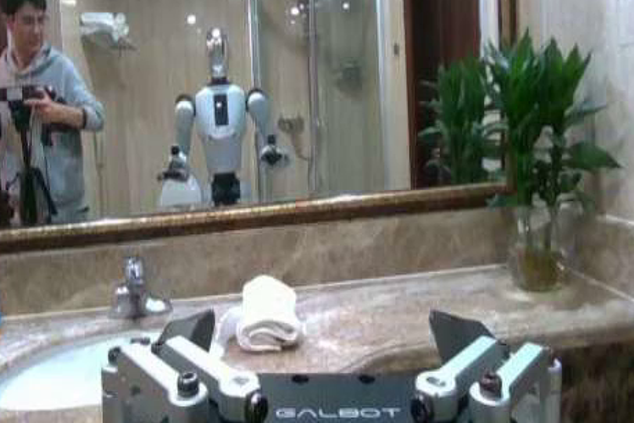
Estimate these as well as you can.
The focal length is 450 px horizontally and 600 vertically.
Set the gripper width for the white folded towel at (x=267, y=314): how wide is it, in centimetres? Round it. 11 centimetres
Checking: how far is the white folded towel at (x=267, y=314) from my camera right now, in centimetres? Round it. 85 centimetres
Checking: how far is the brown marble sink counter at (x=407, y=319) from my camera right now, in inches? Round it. 37 inches
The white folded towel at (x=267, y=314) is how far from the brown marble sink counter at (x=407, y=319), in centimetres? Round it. 30 centimetres
